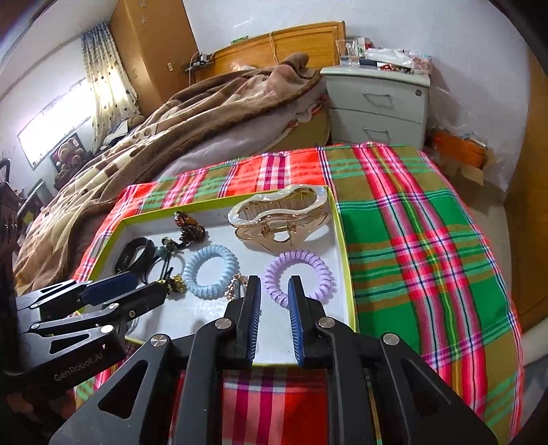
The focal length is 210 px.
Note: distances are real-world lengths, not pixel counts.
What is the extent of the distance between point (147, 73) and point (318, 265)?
2104 mm

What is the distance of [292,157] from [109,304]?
27.7 cm

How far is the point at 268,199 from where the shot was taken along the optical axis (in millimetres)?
194

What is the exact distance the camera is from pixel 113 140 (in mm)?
1605

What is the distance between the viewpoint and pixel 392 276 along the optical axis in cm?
14.8

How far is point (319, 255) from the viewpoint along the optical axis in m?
0.18

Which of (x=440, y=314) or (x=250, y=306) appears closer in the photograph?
(x=250, y=306)

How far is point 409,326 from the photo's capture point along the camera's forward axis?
0.12 m

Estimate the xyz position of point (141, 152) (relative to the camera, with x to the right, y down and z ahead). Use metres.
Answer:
(-0.352, -0.209, 0.460)

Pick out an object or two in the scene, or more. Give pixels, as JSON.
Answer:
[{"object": "purple spiral hair tie", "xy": [298, 274]}]

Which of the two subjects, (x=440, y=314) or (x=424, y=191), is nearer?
(x=440, y=314)

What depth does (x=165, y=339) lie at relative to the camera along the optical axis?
0.07 meters

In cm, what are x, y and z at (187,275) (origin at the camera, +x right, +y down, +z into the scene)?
(-8.0, 4.3, 18.5)

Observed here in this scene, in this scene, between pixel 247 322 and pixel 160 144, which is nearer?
pixel 247 322

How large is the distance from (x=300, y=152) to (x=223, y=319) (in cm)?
27.0

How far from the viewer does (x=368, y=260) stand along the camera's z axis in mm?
166

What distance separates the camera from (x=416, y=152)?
25.4 centimetres

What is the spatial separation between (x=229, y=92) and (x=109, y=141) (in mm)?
1701
